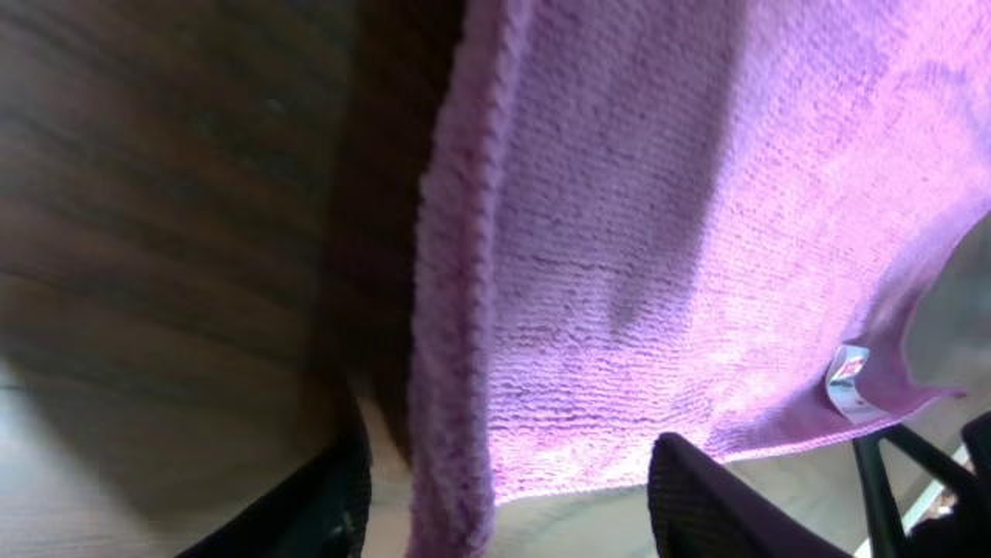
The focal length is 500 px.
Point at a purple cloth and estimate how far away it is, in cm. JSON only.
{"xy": [706, 180], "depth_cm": 11.1}
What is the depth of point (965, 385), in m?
0.490
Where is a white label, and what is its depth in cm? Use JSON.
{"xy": [852, 403], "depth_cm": 21.3}
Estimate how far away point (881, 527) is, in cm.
23.3
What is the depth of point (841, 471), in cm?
36.1
